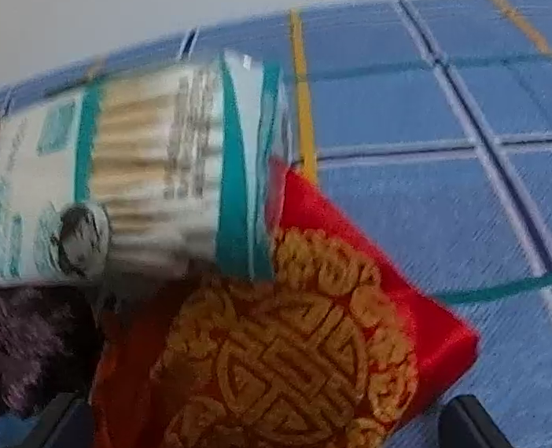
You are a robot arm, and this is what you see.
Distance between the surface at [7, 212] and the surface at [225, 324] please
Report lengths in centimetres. 8.3
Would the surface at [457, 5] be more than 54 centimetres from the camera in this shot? No
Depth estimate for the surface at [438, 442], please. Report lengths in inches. 4.2
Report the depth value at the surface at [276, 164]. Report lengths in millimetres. 126
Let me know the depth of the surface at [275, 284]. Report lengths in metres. 0.117
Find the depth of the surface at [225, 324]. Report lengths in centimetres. 11.6
